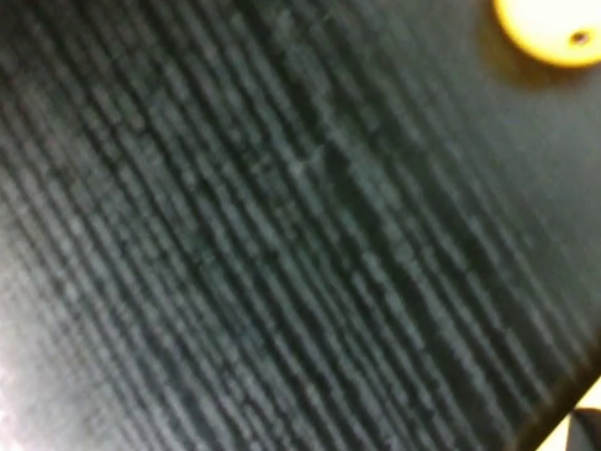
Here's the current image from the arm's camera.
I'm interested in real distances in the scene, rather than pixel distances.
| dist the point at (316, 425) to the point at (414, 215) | 2.1 inches |
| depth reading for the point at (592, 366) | 6.5 inches |
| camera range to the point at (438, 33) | 6.5 inches |
